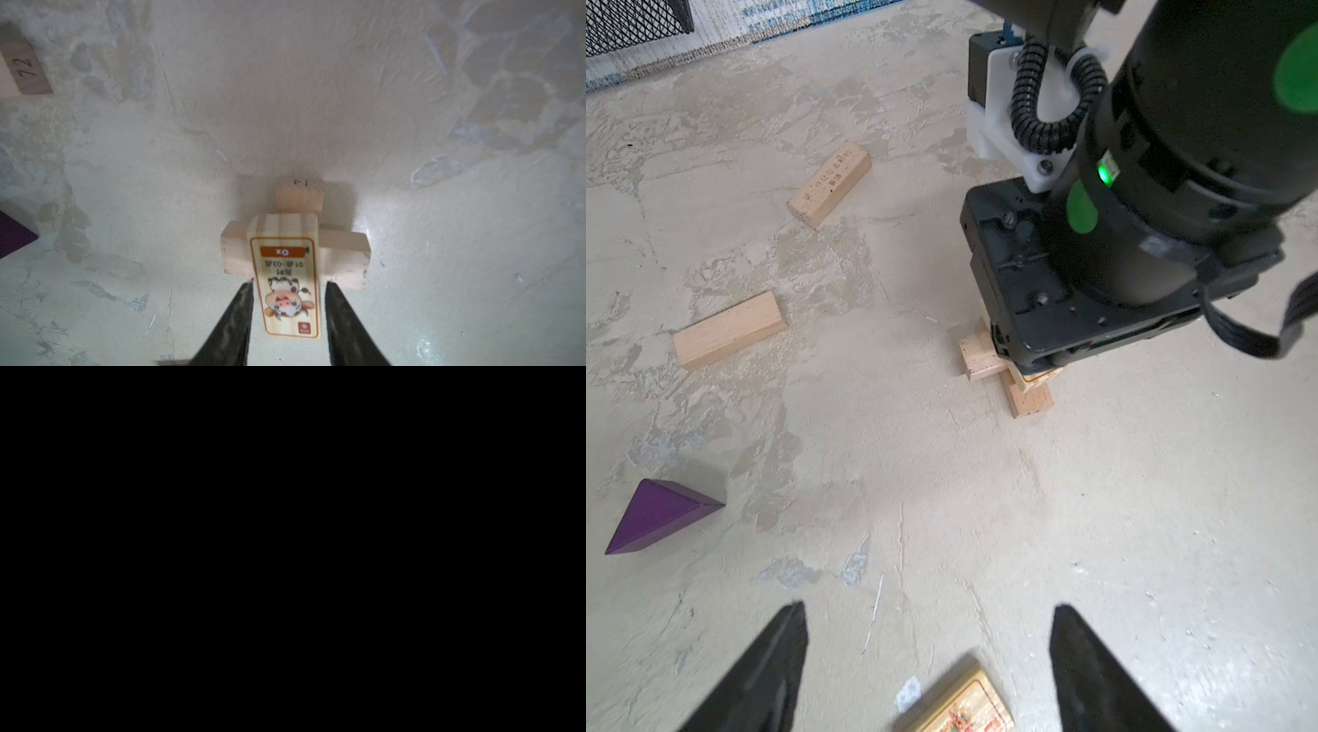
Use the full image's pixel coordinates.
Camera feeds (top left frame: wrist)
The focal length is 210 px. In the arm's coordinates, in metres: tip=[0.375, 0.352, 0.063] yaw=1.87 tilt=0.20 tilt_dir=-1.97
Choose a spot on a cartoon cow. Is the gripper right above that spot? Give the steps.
Cartoon cow: pixel (285, 285)
Where the gripper would land: (287, 298)
Error right in the picture: about 0.000 m
Error up in the picture: about 0.006 m
Picture right, in the arm's axes = (cos(yaw), sin(yaw)) = (cos(1.87), sin(1.87)) = (-0.295, 0.956)
Picture up, in the arm's axes = (-sin(yaw), cos(yaw)) = (-0.956, -0.295)
Move = error right * picture right + error up * picture up = 0.000 * (-0.295, 0.956) + 0.006 * (-0.956, -0.295) = (-0.006, -0.002) m
Target = tip + move = (0.375, 0.352) + (-0.006, -0.002) = (0.369, 0.350) m
Distance to move = sqrt((-0.006)^2 + (-0.002)^2) = 0.006 m
Lined up (within 0.02 m)? 0.006 < 0.02, so yes
